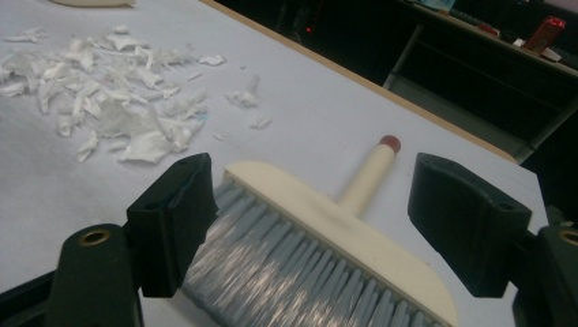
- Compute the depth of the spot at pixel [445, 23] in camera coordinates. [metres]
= 0.972
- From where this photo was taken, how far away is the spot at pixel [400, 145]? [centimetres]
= 32.6
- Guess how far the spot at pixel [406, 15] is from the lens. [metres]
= 1.021
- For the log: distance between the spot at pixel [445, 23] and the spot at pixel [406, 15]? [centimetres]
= 12.8
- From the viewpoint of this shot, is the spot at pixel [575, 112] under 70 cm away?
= No.
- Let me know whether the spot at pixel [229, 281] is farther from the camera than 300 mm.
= No.
